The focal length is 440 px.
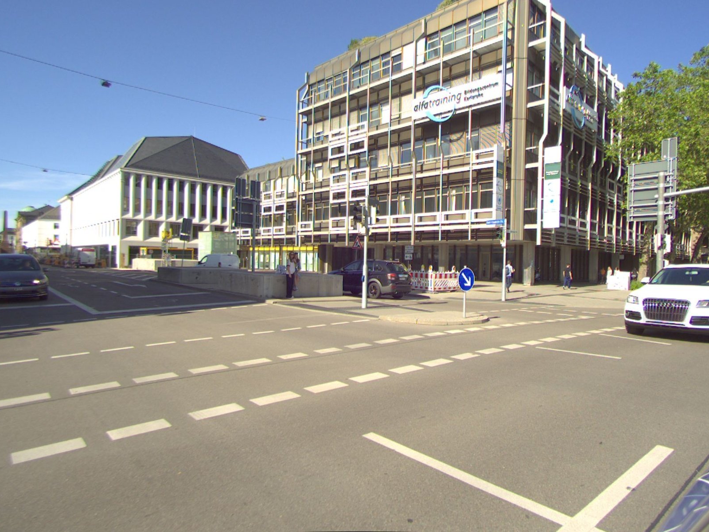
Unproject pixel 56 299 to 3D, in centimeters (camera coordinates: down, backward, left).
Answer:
(115, -1578, 1060)

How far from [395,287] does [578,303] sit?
26.3ft

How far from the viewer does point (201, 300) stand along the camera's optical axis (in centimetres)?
1548

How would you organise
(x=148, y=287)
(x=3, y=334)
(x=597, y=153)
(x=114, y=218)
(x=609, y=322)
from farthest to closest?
(x=114, y=218)
(x=597, y=153)
(x=148, y=287)
(x=609, y=322)
(x=3, y=334)

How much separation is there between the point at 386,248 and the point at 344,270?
31391mm

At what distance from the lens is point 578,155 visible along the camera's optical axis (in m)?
41.1

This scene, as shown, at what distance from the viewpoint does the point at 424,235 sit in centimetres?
3486

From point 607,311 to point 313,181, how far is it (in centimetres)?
3193

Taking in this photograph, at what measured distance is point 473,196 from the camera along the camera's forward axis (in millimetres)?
30820

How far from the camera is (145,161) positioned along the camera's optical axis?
205ft

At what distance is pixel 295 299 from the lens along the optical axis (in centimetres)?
1526

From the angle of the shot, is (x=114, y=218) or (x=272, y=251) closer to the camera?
(x=272, y=251)

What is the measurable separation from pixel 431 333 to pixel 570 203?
28.1 meters

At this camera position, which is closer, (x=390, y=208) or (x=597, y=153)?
(x=597, y=153)

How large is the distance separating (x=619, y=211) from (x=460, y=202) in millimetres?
18082

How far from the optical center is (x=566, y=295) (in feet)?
72.9

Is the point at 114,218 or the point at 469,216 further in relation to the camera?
the point at 114,218

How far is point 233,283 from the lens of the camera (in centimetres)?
1770

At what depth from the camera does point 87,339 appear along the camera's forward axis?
8.42 meters

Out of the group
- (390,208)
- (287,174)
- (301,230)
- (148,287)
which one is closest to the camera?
(148,287)

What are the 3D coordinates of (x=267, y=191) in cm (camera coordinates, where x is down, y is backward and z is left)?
(-865, -5332, 1053)

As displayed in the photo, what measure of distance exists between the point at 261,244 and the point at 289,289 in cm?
3938

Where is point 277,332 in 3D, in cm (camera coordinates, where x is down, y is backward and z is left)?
(134, -928, 162)
